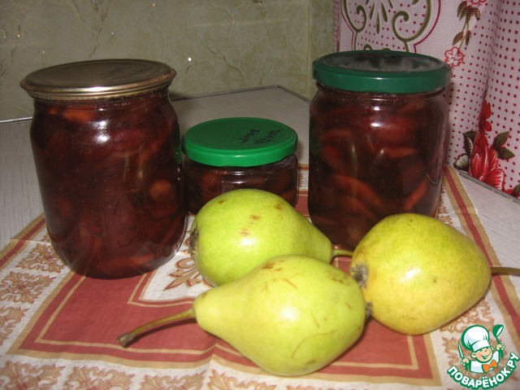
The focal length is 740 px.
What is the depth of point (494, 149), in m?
0.560
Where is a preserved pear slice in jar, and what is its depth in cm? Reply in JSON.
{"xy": [109, 164], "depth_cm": 42.1}
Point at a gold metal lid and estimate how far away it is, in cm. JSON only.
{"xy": [97, 80], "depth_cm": 41.9}
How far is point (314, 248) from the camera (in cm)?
43.9
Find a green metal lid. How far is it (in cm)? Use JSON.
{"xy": [382, 72], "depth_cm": 42.7}
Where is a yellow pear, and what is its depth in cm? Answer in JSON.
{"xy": [281, 313], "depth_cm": 36.6}
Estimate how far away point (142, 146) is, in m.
0.429
